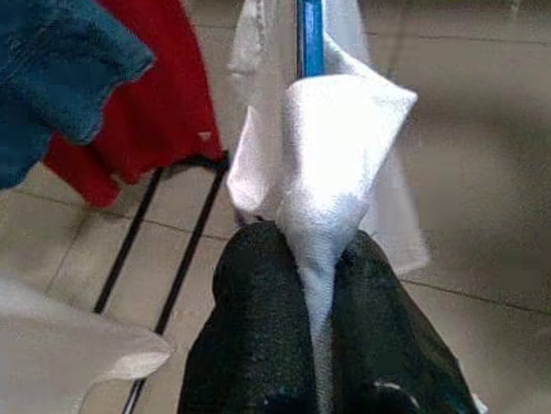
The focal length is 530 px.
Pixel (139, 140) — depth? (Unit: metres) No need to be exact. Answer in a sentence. From the lens, pixel (139, 140) is about 0.96 m away.
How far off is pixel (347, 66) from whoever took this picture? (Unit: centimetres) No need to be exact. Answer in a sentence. The camera sees pixel (347, 66) at a depth of 10 cm.
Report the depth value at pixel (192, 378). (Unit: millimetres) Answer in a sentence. Pixel (192, 378) lies at roughly 66 mm from the camera.
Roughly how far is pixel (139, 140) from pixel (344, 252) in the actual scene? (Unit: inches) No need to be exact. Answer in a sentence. Going straight from pixel (139, 140) to pixel (344, 252) covers 37 in.
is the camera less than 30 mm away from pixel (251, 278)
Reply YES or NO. NO.
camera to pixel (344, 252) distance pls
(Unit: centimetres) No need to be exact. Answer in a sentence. Along the camera's viewing axis, pixel (344, 252) is 7 cm out.
